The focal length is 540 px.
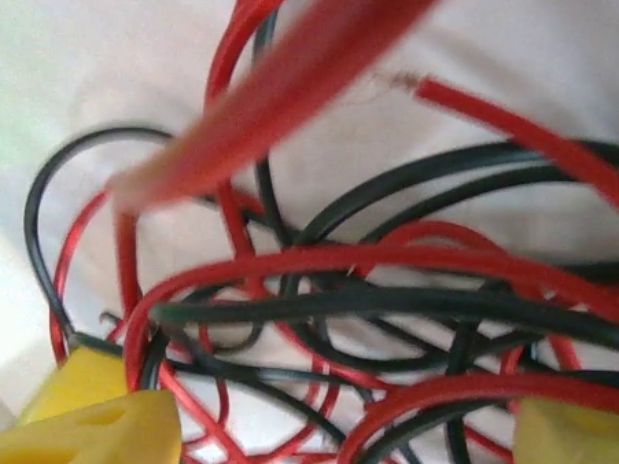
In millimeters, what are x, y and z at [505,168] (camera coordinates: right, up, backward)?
(34, 11, -91)

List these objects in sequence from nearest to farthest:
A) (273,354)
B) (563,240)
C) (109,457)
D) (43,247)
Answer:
1. (109,457)
2. (563,240)
3. (273,354)
4. (43,247)

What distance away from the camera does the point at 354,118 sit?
10.6cm

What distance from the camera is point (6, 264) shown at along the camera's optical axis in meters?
0.29

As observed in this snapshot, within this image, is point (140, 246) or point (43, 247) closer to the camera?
point (140, 246)

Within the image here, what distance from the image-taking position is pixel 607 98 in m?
0.08

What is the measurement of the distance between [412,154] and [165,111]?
7.0cm

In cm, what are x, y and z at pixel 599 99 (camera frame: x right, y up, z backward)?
(4.3, 2.0, -7.7)

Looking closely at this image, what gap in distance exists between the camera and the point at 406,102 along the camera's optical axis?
97 mm

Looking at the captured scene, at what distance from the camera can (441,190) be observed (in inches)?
4.01

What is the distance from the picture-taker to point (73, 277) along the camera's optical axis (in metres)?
0.24

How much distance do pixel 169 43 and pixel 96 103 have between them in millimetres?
43

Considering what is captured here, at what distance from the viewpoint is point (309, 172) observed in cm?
12.2

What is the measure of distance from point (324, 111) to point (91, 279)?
0.16 metres

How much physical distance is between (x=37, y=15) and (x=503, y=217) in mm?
134

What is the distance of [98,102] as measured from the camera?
156mm

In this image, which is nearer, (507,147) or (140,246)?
(507,147)

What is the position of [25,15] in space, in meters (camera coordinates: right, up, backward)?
(-0.079, 0.060, -0.154)

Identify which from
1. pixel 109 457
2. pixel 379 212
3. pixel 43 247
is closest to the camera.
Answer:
pixel 109 457

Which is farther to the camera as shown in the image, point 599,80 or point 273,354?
point 273,354

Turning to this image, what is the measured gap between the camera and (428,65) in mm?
91

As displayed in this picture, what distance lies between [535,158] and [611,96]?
0.55 inches

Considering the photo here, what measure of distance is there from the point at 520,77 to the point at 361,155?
0.120 feet
